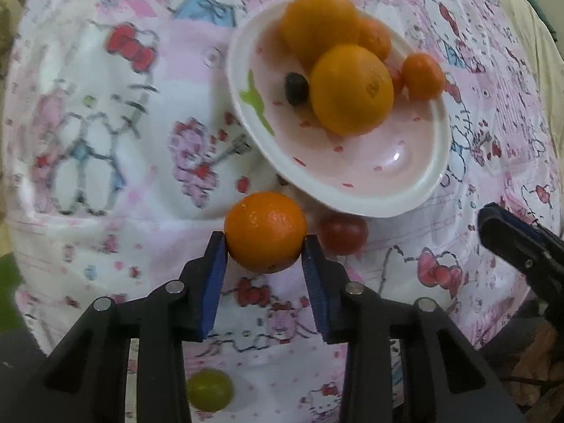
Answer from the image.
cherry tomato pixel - (343, 233)
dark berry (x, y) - (296, 89)
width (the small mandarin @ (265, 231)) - 40 mm
